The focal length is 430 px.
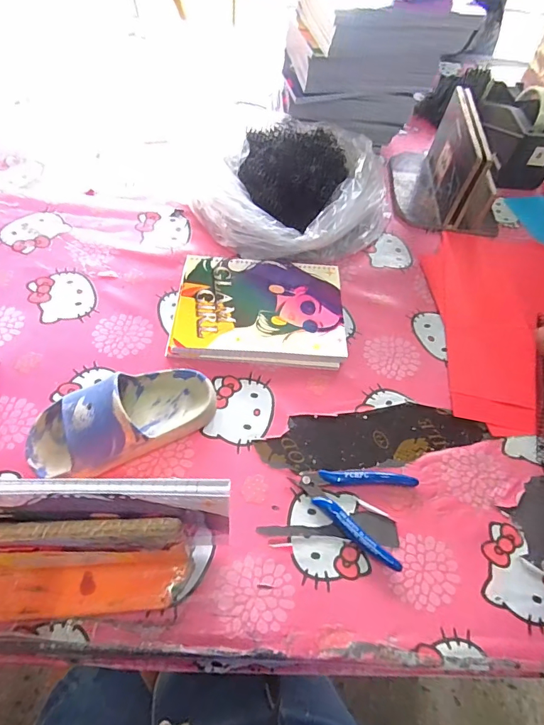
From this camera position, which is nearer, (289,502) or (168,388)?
(289,502)

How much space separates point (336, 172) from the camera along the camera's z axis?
1.960 ft

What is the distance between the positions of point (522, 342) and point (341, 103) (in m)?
0.44

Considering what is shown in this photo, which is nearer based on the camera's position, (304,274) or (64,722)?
(64,722)

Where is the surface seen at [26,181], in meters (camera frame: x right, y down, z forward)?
(-0.367, -0.271, 0.639)

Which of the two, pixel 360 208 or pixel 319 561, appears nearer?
pixel 319 561

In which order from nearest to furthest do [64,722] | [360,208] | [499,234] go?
1. [64,722]
2. [360,208]
3. [499,234]

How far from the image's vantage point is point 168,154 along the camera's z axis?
2.351 ft

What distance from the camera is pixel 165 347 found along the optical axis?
19.46 inches

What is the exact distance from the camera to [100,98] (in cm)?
81.1

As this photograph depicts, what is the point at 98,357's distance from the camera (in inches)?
18.91

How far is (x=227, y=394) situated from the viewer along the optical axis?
18.40 inches

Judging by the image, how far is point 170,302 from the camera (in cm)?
53.2

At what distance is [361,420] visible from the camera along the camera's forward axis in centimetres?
46.1

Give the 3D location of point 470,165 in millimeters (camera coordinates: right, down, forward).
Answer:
(274, -272, 590)

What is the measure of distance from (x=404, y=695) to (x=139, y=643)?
1.03m

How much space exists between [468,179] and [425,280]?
0.503 feet

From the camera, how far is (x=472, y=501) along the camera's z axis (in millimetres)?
422

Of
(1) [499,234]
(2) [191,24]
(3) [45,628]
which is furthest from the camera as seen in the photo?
(2) [191,24]

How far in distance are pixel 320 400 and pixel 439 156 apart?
1.615 ft

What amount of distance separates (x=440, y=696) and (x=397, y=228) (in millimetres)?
1122

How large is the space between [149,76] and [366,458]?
943 mm

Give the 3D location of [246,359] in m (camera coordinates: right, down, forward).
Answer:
(-0.029, -0.004, 0.492)
